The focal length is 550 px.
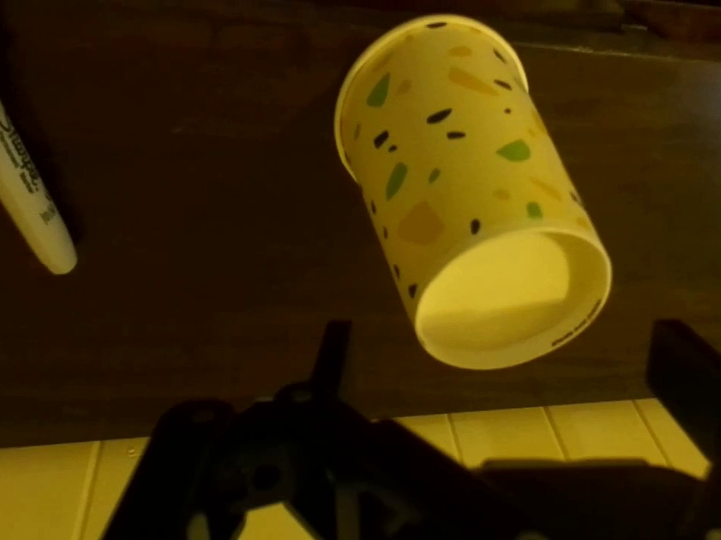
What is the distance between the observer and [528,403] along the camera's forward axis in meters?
0.412

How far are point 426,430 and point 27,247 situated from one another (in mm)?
287

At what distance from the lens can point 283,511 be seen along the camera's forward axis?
1.221 feet

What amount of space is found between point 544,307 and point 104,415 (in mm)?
283

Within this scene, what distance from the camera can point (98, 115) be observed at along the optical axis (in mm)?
220

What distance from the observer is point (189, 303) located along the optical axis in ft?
0.958

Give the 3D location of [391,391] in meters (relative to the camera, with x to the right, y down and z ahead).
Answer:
(0.021, 0.082, 0.371)

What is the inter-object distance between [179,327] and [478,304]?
19.2cm

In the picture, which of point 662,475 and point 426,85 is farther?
point 426,85

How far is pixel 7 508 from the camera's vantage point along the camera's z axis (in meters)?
0.360

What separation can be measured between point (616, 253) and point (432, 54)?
0.583ft

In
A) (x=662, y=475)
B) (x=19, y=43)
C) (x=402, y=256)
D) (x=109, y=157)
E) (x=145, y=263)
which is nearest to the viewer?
(x=662, y=475)

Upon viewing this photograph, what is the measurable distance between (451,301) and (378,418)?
0.253 metres

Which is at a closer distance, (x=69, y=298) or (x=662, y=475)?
(x=662, y=475)

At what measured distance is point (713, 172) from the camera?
0.899 ft

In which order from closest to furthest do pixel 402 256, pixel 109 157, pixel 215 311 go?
pixel 402 256 → pixel 109 157 → pixel 215 311

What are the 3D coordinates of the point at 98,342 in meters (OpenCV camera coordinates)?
(-0.137, 0.038, 0.301)

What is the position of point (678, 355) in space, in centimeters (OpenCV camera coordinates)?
(8.3, 2.2, 13.7)

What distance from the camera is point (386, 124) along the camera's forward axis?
0.618 feet

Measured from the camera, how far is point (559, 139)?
24.9 cm

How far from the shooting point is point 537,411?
17.22 inches

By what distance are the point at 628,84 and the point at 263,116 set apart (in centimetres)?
15.7

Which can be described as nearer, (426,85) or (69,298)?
(426,85)
